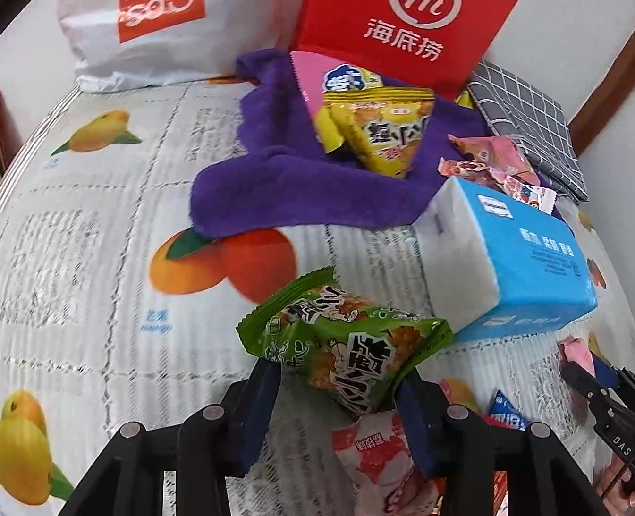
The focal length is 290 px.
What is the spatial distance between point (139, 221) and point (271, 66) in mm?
193

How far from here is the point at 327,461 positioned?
0.110 metres

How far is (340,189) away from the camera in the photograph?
0.168 metres

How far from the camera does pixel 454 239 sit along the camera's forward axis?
0.157 meters

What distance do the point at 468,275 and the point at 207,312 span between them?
0.455ft

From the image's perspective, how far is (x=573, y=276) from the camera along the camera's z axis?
0.488 ft

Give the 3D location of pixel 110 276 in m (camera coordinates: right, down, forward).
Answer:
(-0.114, 0.007, 0.130)

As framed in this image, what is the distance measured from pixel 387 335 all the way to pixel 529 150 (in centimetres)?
36.4

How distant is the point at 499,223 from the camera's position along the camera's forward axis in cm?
14.4

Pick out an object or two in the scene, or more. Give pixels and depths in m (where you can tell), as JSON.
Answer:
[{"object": "blue tissue pack", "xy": [529, 262], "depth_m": 0.135}, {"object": "counter", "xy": [80, 248]}, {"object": "crinkly green snack packet", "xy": [347, 347], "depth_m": 0.094}, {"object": "red bag", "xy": [410, 17]}]

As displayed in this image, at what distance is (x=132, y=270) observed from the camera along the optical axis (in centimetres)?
13.6

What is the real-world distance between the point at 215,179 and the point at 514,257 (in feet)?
0.553

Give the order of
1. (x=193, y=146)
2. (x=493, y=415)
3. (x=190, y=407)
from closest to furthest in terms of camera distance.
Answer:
1. (x=190, y=407)
2. (x=493, y=415)
3. (x=193, y=146)

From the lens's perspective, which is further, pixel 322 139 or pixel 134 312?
pixel 322 139

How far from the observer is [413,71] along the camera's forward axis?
11.54 inches

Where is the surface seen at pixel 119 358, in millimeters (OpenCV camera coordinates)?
(-97, 45, 110)

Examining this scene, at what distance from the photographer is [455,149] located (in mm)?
295

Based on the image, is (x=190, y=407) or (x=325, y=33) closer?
(x=190, y=407)
